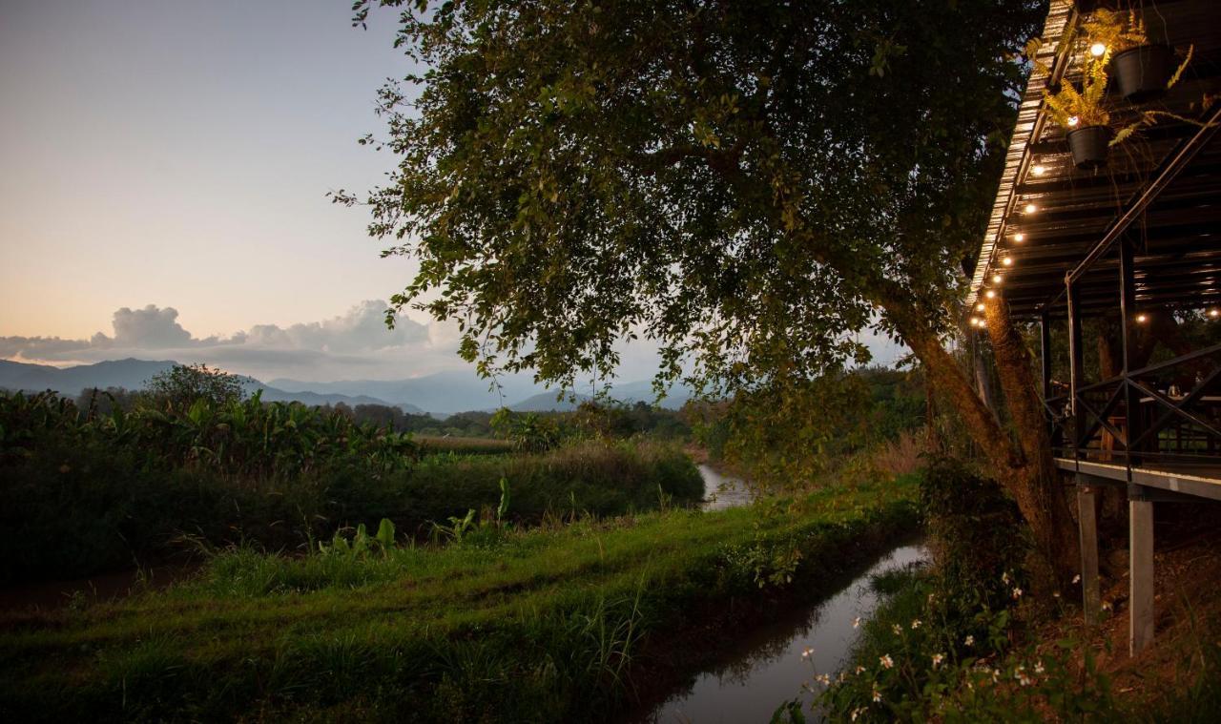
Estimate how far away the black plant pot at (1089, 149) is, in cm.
399.2
